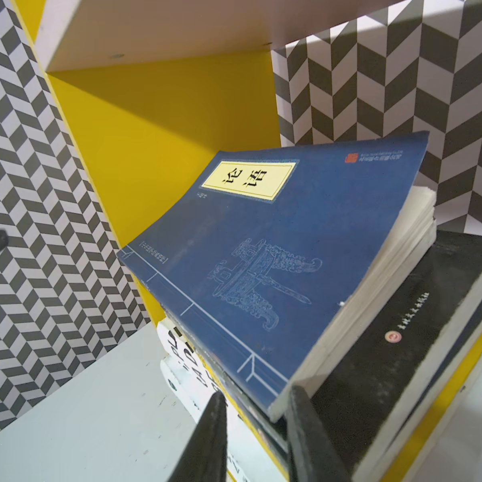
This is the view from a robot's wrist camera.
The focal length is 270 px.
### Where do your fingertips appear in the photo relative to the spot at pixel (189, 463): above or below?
above

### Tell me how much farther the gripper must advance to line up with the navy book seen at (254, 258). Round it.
about 6 cm

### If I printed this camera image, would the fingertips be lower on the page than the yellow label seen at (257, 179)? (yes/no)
yes

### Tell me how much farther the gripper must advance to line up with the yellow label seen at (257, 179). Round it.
about 13 cm

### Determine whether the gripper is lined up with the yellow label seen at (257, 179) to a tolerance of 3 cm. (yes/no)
no

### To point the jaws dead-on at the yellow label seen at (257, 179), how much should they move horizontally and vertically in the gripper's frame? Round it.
right by 2 cm / up by 4 cm

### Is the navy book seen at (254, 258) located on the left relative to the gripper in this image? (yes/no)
no

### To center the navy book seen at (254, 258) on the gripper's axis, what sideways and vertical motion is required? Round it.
right by 1 cm / up by 2 cm

